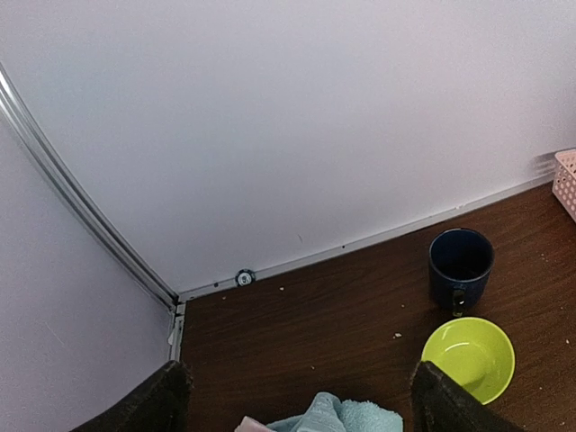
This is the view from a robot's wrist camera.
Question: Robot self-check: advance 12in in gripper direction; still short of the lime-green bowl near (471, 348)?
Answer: No

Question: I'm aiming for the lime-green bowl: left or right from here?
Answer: Right

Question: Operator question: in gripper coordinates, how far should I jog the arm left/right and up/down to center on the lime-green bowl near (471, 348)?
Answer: Right 8.7in, down 7.5in

